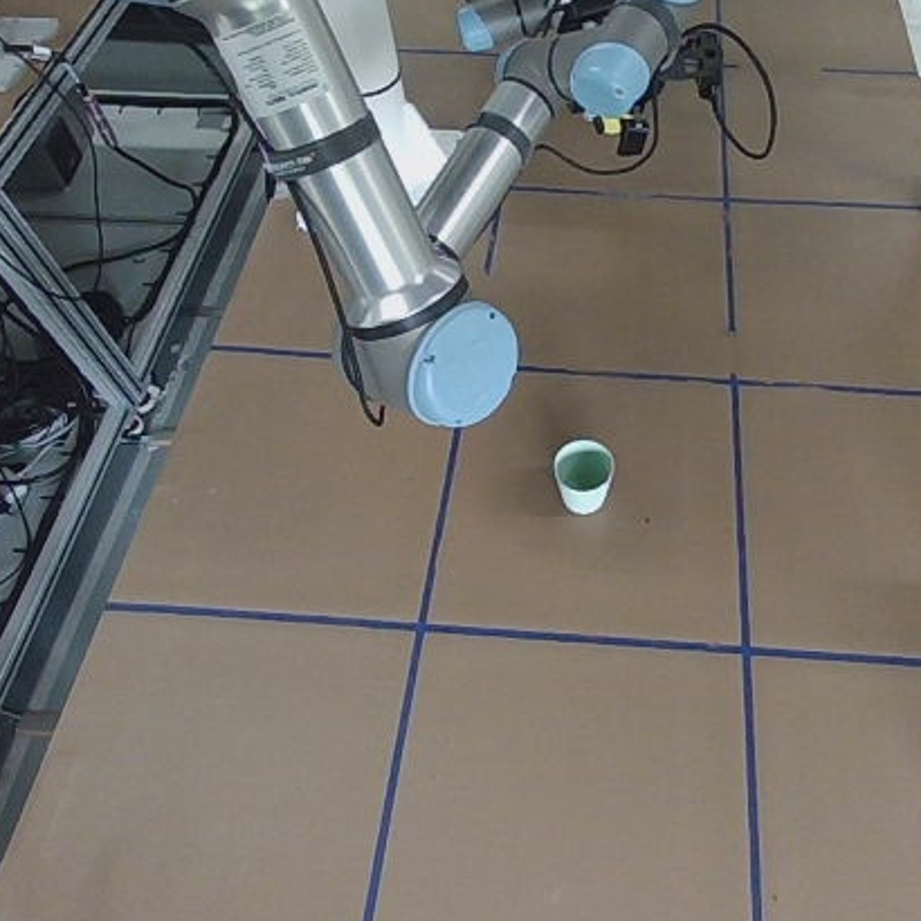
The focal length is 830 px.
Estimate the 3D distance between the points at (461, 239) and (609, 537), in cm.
43.7
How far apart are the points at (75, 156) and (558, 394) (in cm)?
216.0
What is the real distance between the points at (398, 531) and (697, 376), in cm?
48.9
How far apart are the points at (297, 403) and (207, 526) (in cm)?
21.7
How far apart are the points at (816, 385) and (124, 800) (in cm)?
102.3
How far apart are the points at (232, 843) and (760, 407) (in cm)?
85.2
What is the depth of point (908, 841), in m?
0.888
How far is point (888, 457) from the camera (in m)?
1.167
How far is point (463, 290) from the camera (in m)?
0.748
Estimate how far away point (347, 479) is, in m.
1.141
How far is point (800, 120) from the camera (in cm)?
160.1
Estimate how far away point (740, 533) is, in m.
1.097
